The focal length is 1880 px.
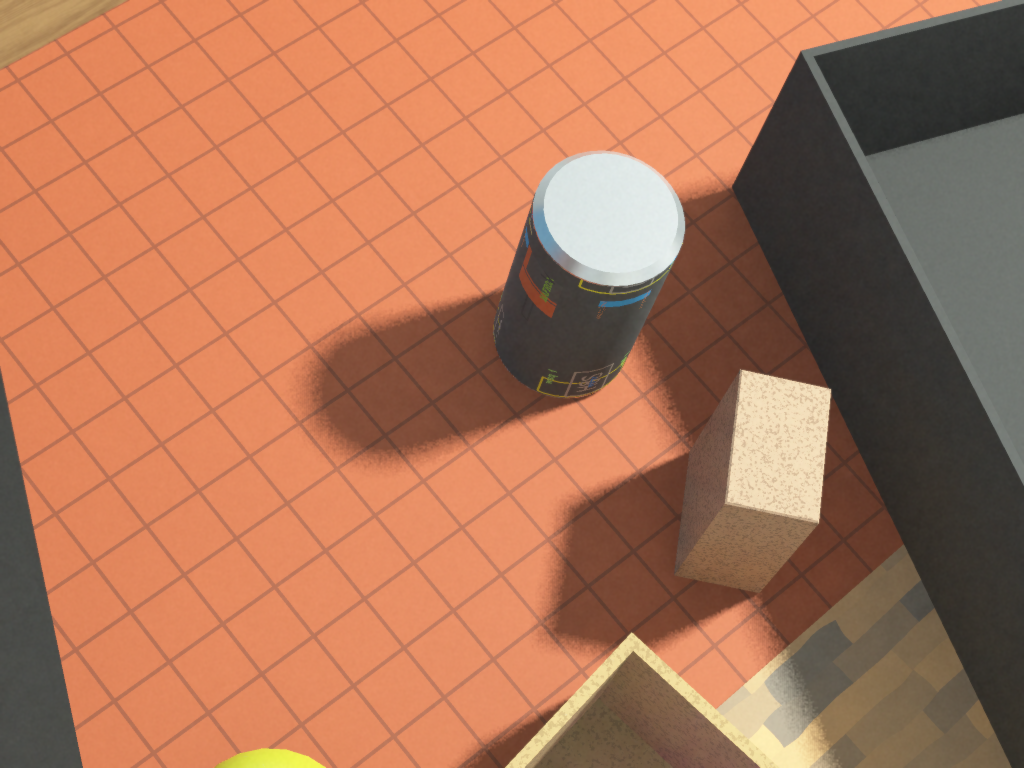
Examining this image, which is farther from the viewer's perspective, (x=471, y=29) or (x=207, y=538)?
(x=471, y=29)

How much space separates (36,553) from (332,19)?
580mm

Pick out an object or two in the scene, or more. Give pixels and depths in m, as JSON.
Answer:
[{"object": "box", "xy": [753, 482], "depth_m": 0.785}]

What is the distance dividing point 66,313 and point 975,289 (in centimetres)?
44.7

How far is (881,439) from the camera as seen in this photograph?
87.7 centimetres

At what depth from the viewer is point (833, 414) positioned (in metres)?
0.910

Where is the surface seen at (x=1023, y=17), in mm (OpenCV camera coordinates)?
(243, -174, 893)

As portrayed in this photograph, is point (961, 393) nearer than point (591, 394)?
Yes

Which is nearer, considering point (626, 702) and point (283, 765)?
point (283, 765)

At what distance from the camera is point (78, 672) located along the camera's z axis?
2.626ft

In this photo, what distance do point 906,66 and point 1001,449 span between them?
0.694ft

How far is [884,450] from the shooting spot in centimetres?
87.8

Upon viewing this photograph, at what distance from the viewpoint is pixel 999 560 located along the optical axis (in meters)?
0.806

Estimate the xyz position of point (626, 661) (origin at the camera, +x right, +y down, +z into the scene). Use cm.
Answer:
(4.7, 11.5, 77.7)

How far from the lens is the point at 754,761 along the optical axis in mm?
752

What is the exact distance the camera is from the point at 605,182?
80.1 cm

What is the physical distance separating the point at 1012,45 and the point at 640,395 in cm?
25.1

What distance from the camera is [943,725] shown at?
85.0 centimetres
